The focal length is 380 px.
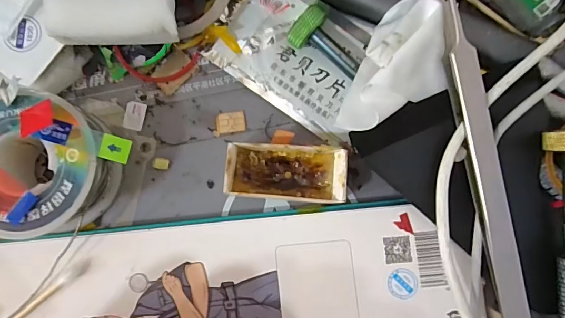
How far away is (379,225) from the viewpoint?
157 millimetres

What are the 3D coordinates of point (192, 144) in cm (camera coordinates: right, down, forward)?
(-4.1, -0.6, 16.7)

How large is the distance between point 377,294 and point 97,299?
11.3 cm

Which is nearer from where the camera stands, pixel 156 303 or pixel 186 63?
pixel 156 303

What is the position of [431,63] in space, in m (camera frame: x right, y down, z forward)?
(0.056, -0.036, 0.150)

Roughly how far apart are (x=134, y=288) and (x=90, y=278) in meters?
0.019

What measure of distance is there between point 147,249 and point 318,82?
4.00 inches

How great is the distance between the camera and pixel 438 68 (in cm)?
15.1

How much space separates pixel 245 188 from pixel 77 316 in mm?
86

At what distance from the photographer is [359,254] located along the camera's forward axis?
156 mm

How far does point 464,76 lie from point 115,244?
150mm

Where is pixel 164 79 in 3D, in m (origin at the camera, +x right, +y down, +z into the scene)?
(-0.054, -0.036, 0.168)

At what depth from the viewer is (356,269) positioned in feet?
0.509

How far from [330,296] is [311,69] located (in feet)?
0.312

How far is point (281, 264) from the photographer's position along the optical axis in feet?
0.506

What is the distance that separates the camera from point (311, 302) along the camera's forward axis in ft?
0.504

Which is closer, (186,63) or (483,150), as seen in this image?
(483,150)

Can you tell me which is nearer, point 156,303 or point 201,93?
point 156,303

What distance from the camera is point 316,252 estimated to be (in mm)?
156

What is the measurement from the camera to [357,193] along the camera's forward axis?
0.168 metres

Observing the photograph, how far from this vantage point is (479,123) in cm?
14.4
